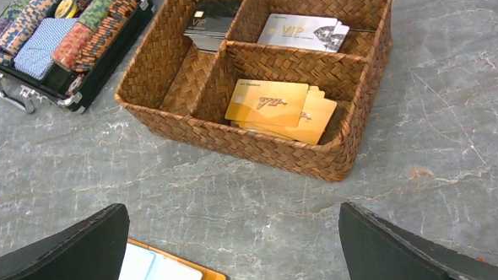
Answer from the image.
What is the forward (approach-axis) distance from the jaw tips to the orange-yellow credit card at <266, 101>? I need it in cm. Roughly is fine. roughly 23 centimeters
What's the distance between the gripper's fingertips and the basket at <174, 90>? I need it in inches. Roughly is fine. roughly 14 inches
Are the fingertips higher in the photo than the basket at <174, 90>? no
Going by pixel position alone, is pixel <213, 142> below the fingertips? no
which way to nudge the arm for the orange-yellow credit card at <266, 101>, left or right right
